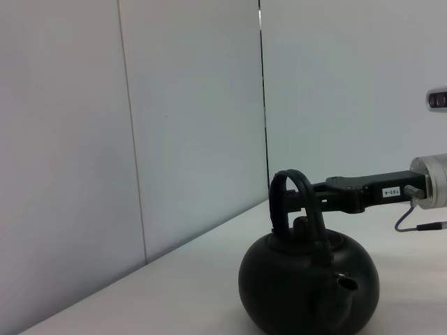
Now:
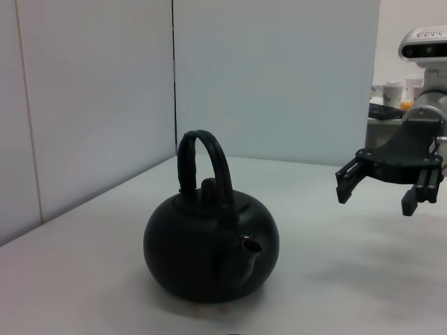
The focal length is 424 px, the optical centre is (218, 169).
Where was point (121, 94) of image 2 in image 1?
[214, 142]
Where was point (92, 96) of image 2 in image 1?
[189, 145]
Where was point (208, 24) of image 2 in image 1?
[295, 70]
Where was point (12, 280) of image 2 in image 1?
[121, 315]
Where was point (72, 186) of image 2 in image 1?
[172, 229]
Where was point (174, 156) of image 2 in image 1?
[267, 199]
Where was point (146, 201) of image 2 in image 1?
[240, 242]
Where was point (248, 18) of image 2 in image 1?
[335, 60]
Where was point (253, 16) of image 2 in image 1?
[340, 58]
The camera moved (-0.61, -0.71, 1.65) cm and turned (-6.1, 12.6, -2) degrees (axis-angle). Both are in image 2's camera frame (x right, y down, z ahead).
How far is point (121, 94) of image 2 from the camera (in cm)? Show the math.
In image 1: (214, 142)
Lens distortion: small
With the camera's turn undone = (214, 142) rotated by (6.1, -12.6, 2) degrees = (120, 93)
Parallax in x = 120 - 121 = -1 px, too small to triangulate
Estimated depth: about 74.0 cm
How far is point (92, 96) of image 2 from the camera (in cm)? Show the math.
In image 1: (189, 145)
Lens distortion: small
With the camera's turn undone = (189, 145) rotated by (6.1, -12.6, 2) degrees = (93, 94)
Parallax in y = 94 - 96 = -2 px, too small to triangulate
Estimated depth: about 66.8 cm
